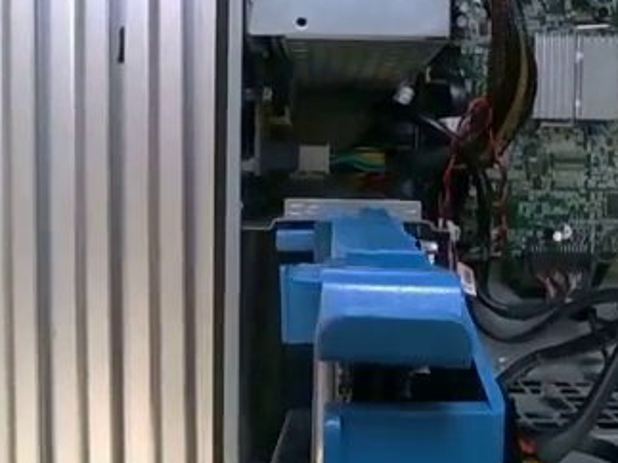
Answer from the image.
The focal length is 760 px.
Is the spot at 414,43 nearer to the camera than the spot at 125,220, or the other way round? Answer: the spot at 414,43
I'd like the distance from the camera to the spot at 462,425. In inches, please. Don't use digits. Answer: four inches
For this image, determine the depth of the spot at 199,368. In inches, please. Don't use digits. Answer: sixteen inches
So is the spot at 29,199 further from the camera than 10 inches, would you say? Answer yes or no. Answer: yes
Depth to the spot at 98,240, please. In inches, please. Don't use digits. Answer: sixteen inches
